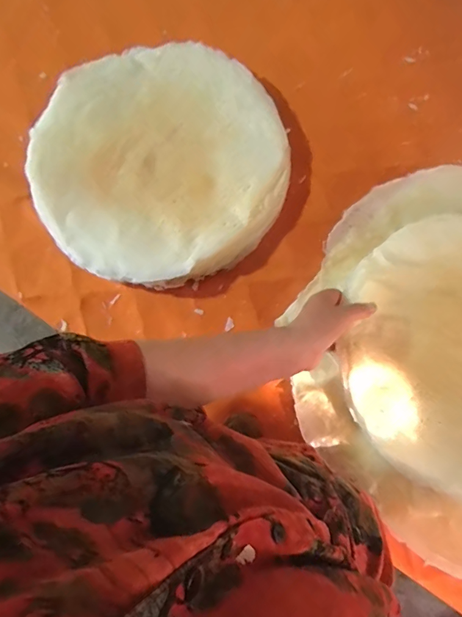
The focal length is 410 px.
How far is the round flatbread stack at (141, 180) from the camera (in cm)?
62.8
